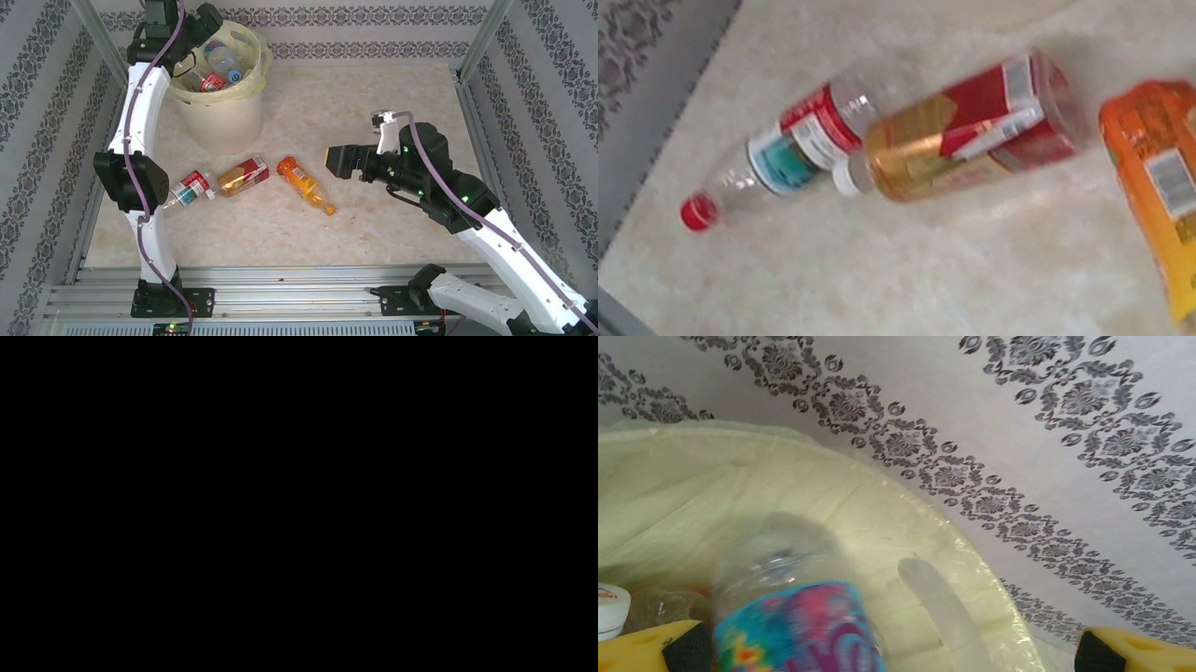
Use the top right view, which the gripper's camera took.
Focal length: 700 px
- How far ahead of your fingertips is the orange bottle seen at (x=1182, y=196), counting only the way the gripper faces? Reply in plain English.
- It's 0.216 m.
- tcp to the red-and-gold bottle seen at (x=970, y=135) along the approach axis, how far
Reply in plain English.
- The red-and-gold bottle seen at (x=970, y=135) is 0.310 m ahead.
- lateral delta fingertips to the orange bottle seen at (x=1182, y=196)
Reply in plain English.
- 0.133 m to the right.
